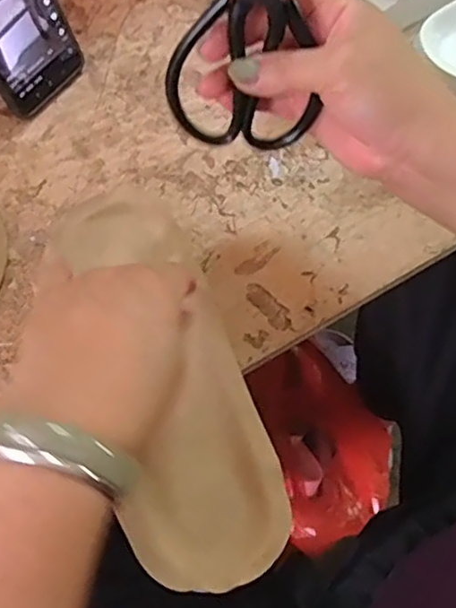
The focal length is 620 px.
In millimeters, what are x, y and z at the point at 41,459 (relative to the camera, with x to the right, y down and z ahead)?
(-69, 57, 224)

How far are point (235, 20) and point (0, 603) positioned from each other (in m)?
0.298

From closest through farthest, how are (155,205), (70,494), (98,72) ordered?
(70,494), (155,205), (98,72)

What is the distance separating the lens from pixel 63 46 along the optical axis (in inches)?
18.99

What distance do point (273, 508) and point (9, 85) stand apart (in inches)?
13.80

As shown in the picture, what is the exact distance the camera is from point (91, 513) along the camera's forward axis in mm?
228

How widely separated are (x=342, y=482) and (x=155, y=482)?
605mm

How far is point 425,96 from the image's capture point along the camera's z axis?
1.070 feet

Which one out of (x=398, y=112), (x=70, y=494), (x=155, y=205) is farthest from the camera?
(x=155, y=205)

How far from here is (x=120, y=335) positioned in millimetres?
264

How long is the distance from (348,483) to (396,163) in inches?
25.63

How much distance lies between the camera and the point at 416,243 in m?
0.448

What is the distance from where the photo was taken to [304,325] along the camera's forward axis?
41.3 centimetres

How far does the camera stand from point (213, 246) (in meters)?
0.436

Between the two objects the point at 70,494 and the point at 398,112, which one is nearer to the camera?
the point at 70,494

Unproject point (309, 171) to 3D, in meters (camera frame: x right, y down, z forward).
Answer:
(0.059, -0.097, 0.470)

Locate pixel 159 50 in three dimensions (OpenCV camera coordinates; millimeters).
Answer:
(-58, -210, 521)

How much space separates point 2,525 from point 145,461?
0.436 feet

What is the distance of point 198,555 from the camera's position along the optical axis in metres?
0.319

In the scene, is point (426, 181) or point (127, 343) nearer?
point (127, 343)

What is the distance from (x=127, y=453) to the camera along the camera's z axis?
9.54 inches

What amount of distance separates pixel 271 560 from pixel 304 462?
60.0 centimetres
